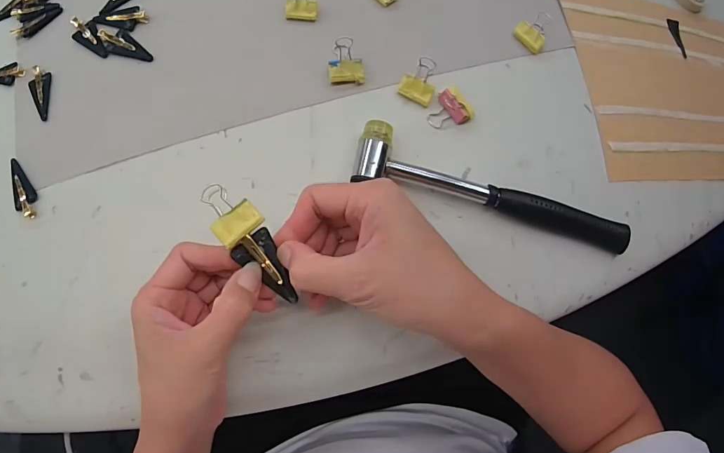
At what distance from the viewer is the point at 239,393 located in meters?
0.288

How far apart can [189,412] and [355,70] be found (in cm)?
26.4

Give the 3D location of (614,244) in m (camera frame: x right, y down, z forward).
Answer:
(0.218, 0.017, 0.321)

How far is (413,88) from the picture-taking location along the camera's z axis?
0.319 m

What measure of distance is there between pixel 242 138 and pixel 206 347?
0.165 m

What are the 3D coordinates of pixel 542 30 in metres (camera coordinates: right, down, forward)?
(0.183, -0.173, 0.353)

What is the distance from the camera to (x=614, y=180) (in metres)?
0.339

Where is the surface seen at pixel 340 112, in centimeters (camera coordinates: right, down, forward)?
(-1.4, -8.5, 32.0)

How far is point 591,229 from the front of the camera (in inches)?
12.56

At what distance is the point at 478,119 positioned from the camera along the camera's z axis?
1.089 ft

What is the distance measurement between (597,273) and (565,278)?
34 mm

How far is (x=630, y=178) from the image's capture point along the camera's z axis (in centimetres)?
34.3

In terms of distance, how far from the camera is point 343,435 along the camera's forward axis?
1.249 feet

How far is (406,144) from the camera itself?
32.0cm

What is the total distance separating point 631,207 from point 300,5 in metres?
0.338

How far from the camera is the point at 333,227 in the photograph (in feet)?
0.895
